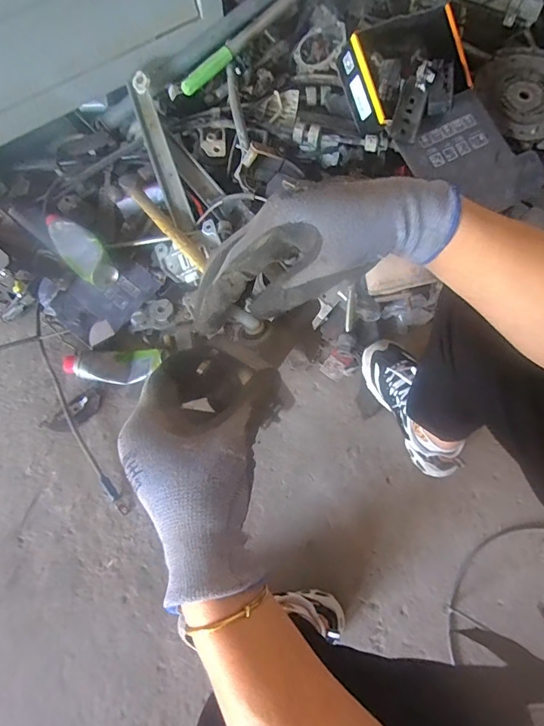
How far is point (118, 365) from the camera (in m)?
0.836
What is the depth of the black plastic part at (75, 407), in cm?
84.4
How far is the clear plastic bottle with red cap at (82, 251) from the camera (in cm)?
86.9
